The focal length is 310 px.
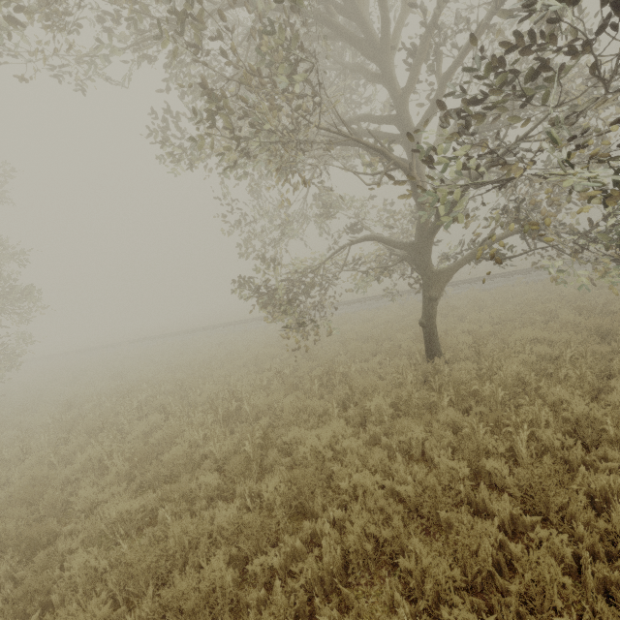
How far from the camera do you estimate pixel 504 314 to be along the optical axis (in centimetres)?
1180

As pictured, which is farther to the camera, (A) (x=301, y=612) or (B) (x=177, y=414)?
(B) (x=177, y=414)

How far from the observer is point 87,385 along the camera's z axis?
50.8 feet

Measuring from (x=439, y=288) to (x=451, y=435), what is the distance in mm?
4162

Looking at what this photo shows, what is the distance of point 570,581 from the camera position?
2602mm

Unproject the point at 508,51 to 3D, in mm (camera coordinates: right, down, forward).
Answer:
(2287, -2980, 3578)

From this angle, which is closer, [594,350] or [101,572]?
[101,572]

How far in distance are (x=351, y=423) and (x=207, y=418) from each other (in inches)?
148

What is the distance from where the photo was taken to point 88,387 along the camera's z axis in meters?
13.9

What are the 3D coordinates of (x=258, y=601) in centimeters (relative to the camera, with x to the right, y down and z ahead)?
(-57, 322, 343)

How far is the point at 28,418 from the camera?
36.6 ft

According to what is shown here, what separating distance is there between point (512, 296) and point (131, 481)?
17812 millimetres

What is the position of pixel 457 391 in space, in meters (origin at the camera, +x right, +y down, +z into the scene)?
(3.00, 1.66, 6.30)

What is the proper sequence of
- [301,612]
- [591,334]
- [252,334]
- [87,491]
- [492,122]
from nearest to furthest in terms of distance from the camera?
[301,612], [492,122], [87,491], [591,334], [252,334]

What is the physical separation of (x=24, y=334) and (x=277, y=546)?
1794 cm

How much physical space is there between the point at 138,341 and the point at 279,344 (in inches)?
789

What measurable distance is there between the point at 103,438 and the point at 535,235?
952 centimetres

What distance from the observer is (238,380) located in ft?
37.0

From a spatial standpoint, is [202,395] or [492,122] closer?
[492,122]

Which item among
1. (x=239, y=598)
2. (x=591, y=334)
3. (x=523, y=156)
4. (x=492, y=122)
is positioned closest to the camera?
(x=239, y=598)

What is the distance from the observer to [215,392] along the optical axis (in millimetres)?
9430

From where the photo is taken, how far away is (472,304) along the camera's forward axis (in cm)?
1495

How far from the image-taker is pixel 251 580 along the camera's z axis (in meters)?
3.84
